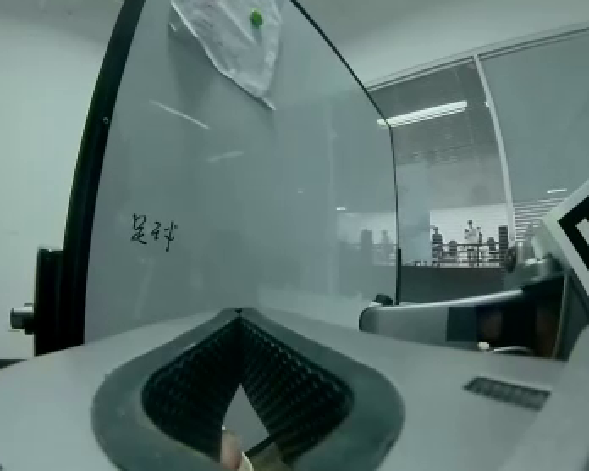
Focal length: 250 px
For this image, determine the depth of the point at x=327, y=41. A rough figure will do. 0.59 m
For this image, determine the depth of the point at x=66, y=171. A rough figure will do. 1.39 m
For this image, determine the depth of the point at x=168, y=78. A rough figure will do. 0.21 m
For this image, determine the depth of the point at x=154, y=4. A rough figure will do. 0.18 m
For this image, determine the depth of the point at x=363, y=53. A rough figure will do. 1.99 m
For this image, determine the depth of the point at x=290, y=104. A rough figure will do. 0.42 m
